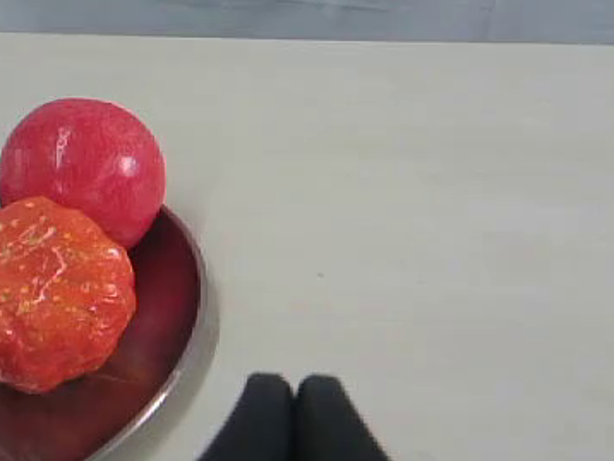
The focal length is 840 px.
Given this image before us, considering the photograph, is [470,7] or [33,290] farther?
[470,7]

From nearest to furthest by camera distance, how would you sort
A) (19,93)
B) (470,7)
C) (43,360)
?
(43,360), (19,93), (470,7)

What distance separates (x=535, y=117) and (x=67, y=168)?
33.4cm

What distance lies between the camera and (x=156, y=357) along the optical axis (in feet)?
1.233

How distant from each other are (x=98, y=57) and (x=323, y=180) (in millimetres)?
267

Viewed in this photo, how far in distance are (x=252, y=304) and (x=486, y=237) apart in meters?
0.141

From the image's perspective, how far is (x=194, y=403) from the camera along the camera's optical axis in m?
0.366

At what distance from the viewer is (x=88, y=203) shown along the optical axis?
0.412 m

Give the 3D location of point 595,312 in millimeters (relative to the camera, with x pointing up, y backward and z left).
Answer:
(-40, -422, -141)

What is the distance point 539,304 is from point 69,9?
796mm

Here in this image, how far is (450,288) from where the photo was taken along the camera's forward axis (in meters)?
0.436

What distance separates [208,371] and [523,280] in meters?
0.173

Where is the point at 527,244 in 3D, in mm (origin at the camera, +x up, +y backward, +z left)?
(-7, -470, -121)

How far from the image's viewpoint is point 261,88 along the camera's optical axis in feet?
2.083

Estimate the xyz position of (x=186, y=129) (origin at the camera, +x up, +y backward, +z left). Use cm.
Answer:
(7.0, -58.3, 8.4)

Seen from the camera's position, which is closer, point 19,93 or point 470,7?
point 19,93

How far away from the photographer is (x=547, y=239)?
18.70 inches

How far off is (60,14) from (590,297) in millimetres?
811

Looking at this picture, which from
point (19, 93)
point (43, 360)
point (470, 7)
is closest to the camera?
point (43, 360)

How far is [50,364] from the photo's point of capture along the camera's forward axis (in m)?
0.339

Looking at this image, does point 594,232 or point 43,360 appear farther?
point 594,232

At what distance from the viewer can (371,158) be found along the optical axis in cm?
54.8

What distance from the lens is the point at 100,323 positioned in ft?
1.135
